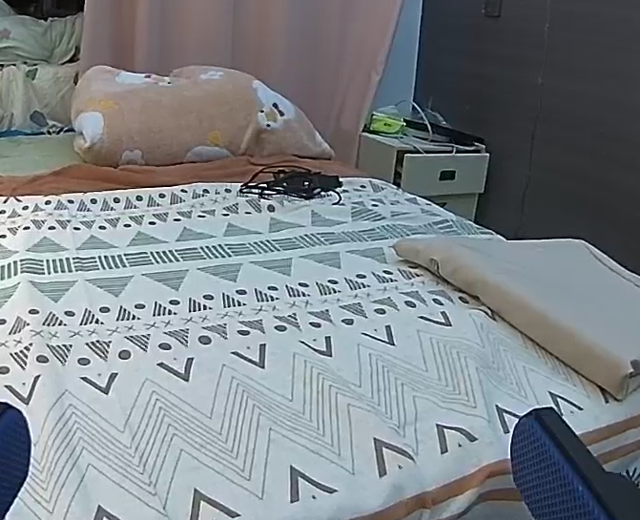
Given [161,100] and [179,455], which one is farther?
[161,100]

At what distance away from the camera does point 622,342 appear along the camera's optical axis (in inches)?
24.42

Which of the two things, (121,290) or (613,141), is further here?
(613,141)

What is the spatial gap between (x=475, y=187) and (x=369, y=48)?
65.3cm

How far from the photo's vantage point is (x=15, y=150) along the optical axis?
143.1 cm

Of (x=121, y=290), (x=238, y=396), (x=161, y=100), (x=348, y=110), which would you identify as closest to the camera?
(x=238, y=396)

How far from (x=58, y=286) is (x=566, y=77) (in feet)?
5.849

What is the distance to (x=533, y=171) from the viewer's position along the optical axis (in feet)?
6.717

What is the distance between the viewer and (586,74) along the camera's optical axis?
70.10 inches

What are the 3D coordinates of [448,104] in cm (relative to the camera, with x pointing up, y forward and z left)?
(64.5, 237.8, -54.7)

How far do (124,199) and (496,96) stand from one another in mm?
1606

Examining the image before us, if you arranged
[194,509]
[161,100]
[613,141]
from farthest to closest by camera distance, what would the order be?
[613,141] > [161,100] > [194,509]

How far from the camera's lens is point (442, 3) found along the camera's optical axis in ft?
7.576

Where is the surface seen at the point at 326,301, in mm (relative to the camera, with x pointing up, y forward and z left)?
(-53, 748, -9)

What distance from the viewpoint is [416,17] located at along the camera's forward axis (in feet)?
7.900

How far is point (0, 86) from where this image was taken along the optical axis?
1629 millimetres

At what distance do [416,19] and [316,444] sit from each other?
2315 mm

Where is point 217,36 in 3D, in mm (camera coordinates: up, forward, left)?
(750, 1862, 334)

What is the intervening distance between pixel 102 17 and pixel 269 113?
2.405 ft

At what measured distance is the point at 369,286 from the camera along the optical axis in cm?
80.5

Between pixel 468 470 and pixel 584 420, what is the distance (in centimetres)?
16.5

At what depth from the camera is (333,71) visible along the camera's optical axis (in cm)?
212.0
